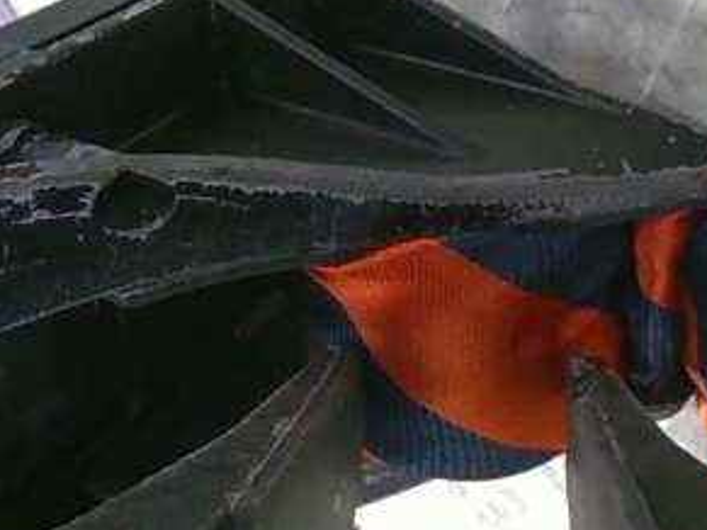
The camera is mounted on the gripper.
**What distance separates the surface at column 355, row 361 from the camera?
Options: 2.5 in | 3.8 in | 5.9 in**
5.9 in

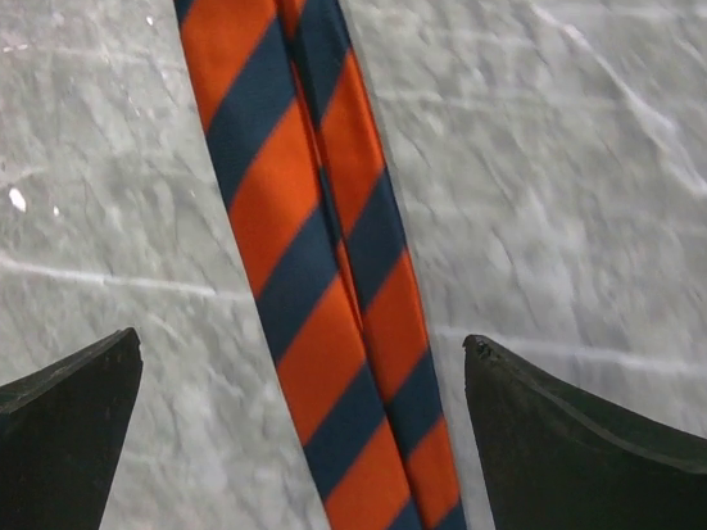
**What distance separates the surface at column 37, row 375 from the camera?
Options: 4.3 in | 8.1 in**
4.3 in

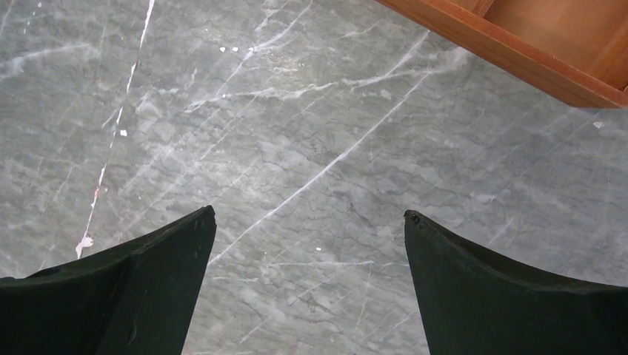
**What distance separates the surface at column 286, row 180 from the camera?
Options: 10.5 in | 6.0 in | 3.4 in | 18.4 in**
10.5 in

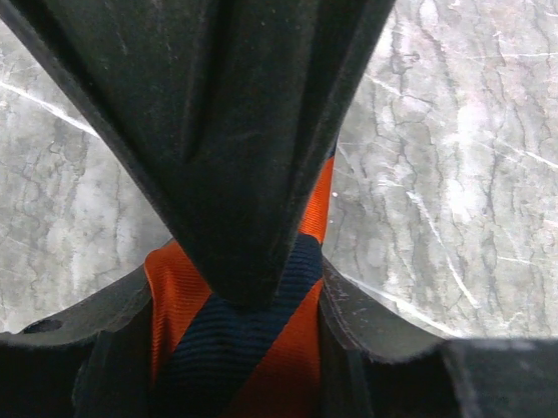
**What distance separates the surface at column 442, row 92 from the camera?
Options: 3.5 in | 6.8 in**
6.8 in

